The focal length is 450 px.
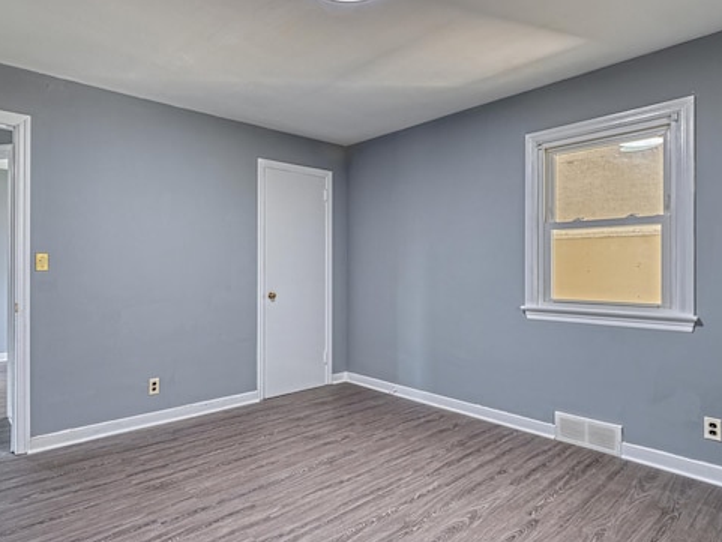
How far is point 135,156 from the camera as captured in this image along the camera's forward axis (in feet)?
10.9

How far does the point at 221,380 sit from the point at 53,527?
6.06ft

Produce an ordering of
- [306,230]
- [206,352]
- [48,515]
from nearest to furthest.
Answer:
[48,515]
[206,352]
[306,230]

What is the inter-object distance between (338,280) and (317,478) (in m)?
2.47

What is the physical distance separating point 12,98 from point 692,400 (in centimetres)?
460

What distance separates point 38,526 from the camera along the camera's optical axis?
2.04 m

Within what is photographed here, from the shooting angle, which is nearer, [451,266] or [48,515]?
[48,515]

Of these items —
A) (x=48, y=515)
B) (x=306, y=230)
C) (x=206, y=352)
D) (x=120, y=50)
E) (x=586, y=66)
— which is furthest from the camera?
(x=306, y=230)

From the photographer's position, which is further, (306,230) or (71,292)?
(306,230)

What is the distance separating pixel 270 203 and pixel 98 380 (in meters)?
2.09

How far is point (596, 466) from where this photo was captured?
115 inches

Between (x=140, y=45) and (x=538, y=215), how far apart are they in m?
2.86

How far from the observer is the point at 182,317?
142 inches

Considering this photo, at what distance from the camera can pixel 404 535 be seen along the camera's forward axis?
6.97ft

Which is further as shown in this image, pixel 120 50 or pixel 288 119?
pixel 288 119

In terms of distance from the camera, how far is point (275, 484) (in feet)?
8.41

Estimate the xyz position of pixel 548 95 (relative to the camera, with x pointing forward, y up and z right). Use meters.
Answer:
(3.34, 1.26, 1.33)

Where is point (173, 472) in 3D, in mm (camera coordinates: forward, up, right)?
(2657, -1221, -1144)

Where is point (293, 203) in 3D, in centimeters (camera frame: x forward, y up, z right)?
(442, 67, -68)

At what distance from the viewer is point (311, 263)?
15.1 feet

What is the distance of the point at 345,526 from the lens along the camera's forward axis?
2.18 metres

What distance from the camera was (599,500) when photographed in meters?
2.50

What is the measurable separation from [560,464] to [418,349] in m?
1.56
